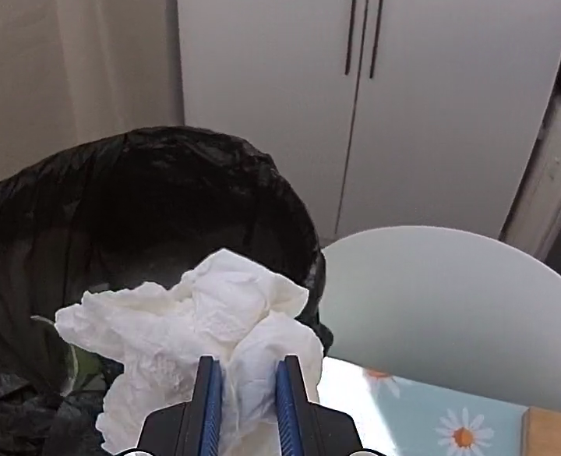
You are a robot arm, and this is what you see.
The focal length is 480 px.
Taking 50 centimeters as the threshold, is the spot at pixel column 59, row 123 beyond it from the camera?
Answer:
yes
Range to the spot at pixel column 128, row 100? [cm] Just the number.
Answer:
108.6
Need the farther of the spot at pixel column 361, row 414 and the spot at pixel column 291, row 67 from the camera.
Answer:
spot at pixel column 291, row 67
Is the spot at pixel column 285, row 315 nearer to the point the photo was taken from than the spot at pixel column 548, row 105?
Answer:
yes
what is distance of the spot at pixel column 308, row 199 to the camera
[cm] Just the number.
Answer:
148.4
